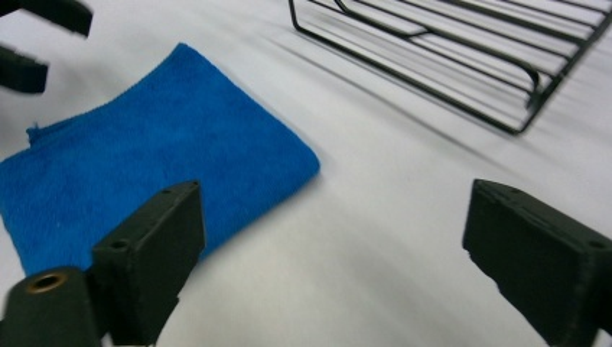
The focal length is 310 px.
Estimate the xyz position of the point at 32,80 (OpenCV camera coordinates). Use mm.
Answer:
(-175, -60, 200)

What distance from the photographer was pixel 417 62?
235 millimetres

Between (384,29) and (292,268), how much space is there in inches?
8.27

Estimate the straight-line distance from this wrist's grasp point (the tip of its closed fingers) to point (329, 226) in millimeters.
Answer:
62

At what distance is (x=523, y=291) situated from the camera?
2.92 inches

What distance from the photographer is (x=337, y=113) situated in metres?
0.216

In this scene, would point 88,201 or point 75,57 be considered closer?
point 88,201

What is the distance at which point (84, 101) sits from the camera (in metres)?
0.259

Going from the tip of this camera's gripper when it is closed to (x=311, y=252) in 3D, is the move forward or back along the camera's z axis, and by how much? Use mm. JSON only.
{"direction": "forward", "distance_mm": 51}

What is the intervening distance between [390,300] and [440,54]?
18.5 cm

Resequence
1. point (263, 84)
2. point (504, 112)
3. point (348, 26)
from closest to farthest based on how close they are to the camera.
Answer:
point (504, 112), point (263, 84), point (348, 26)

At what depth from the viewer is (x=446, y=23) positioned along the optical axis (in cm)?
25.7

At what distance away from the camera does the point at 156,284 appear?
67mm

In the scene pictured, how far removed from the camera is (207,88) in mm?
232

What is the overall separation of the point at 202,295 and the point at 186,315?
11 mm

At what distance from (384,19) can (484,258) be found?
24.2cm

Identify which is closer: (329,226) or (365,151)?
(329,226)

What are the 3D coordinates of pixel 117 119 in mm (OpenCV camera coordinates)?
(-135, -39, 224)

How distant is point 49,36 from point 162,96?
20.4 cm

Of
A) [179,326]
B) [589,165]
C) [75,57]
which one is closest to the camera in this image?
[179,326]

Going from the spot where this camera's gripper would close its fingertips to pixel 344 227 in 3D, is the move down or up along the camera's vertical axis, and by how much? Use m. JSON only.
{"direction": "down", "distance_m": 0.023}

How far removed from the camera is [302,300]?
0.151 m

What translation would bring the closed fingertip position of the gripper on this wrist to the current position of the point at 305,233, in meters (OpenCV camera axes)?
(-0.009, 0.026, 0.057)

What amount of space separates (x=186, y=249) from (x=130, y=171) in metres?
0.139

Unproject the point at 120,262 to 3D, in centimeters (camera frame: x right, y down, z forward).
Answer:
(-3.5, 1.7, 6.0)

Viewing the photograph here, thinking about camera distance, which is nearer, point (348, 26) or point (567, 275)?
point (567, 275)

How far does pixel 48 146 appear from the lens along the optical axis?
209 mm
